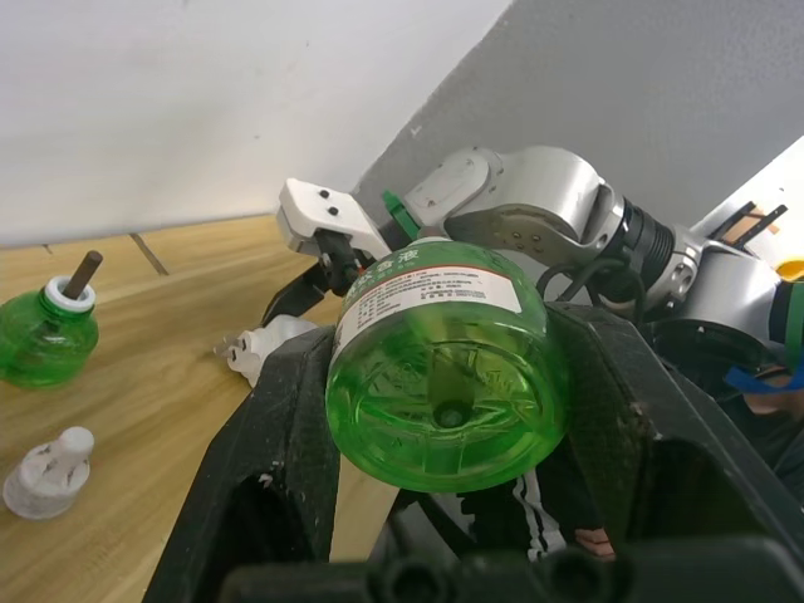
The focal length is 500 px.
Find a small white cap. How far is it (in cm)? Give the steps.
Position in the image: (49, 455)
Opposite edges: (28, 453), (78, 493)
Apparent size = √((78 - 28)² + (493 - 453)²) = 64 px
True size ≈ 2.5 cm
Depth = focal length · true size / apparent size = 500 · 2.5 / 64 = 19.5 cm
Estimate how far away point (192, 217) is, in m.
0.460
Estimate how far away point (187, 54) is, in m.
0.300
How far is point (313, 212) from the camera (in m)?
0.291
